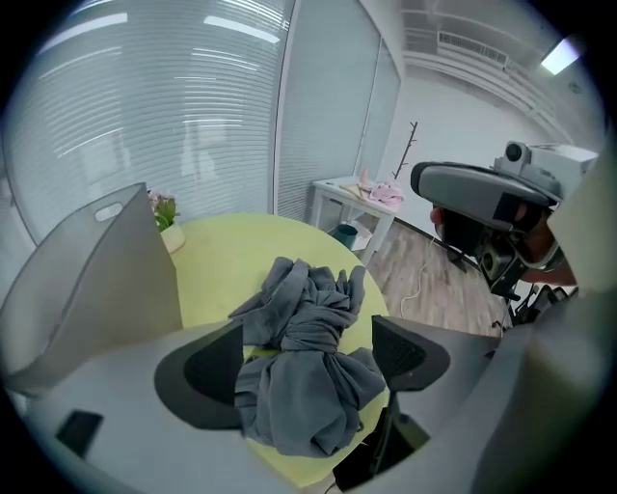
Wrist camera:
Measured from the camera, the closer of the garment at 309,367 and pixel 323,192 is the garment at 309,367.
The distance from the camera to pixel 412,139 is 153.9 centimeters.
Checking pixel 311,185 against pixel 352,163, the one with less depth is pixel 311,185.
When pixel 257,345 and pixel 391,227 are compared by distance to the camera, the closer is pixel 257,345.
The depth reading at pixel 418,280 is 133.7 centimeters.
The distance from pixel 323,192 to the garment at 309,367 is 103.1 centimeters.
